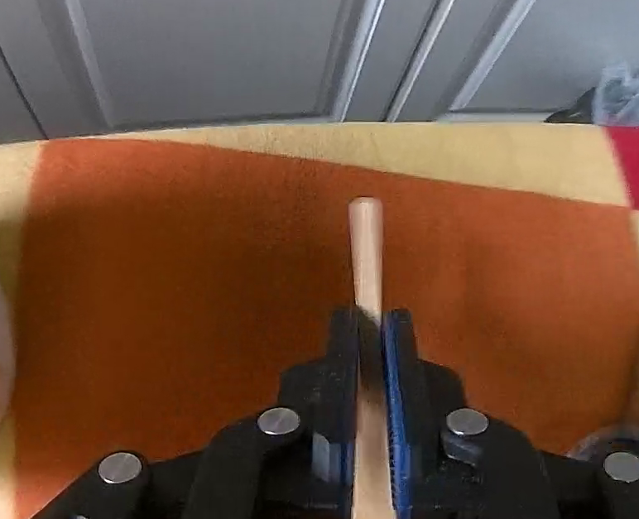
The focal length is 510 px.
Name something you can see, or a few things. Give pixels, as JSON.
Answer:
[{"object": "long pale wooden stick", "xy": [363, 258]}]

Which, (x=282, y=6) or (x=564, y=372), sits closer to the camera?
(x=564, y=372)

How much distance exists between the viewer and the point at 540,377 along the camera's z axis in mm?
180

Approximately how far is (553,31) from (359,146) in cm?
44.4

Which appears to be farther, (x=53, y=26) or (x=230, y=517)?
(x=53, y=26)

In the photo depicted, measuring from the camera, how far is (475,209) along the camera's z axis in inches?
7.81

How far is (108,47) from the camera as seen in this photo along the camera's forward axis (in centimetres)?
44.2

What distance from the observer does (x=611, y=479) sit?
2.50 inches

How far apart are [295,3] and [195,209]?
328mm

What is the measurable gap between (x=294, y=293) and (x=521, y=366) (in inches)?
3.52

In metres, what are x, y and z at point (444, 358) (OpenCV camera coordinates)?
(0.045, 0.036, 0.179)

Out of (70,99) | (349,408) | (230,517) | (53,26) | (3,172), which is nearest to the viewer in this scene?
(230,517)

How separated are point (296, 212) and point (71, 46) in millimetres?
384

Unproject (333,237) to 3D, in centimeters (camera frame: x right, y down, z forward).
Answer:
(0.5, -0.8, 18.7)

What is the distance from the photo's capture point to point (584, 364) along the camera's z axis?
0.184 m

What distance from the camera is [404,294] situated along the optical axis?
0.184 m

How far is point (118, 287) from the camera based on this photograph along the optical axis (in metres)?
0.171

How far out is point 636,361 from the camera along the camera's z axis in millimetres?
187
